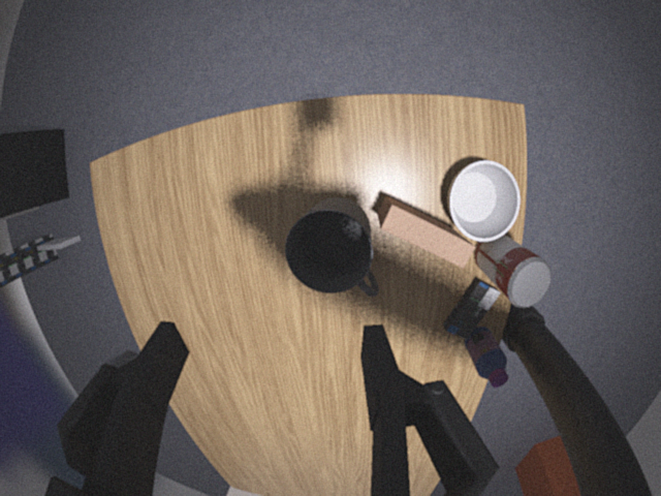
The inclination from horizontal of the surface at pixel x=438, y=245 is 0°.
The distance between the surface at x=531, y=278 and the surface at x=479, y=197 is 14.4 centimeters.
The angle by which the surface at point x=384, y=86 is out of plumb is 90°.
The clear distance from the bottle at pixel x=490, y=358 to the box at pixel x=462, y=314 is 1.0 centimeters.
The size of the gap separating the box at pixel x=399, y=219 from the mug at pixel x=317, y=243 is 1.3 centimeters.
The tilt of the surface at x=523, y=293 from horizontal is 0°.
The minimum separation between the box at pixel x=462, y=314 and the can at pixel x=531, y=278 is 1.4 centimeters.
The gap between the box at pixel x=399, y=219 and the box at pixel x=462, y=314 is 7.6 centimeters.
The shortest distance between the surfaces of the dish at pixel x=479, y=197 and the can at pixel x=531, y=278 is 0.6 centimeters.
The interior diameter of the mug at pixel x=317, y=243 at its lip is 9.4 centimeters.
